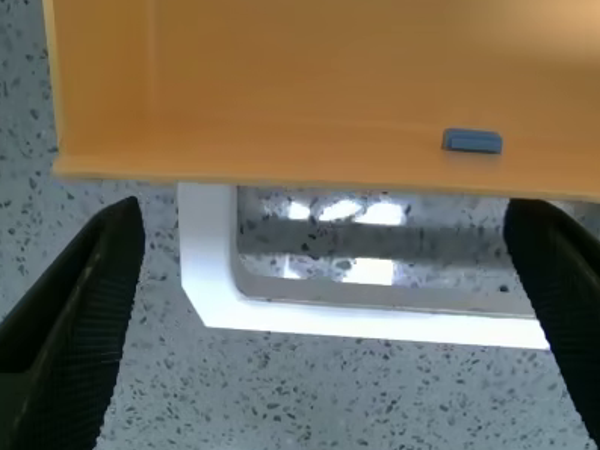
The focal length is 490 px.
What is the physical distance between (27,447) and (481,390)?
18.2cm

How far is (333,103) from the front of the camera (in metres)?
0.148

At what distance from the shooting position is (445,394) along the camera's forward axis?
0.668ft

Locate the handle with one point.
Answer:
(263, 308)

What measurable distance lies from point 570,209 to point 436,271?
5.1 cm

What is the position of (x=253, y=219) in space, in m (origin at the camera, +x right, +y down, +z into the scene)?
(-0.017, -0.002, 0.176)

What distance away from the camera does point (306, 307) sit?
0.168m

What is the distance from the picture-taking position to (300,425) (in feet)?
0.688

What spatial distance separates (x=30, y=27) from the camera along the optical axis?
0.153m

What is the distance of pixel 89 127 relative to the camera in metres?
0.109

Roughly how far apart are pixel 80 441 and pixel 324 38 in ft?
0.397

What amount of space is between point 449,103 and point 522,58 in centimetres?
2.5

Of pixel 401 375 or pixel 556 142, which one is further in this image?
pixel 401 375

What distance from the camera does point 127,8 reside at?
12.7cm

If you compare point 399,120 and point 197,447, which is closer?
point 399,120

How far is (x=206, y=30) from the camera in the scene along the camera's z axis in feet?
0.472

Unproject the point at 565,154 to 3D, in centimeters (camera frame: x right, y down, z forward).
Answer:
(7.6, -2.0, 14.2)

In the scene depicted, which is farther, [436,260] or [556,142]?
[436,260]
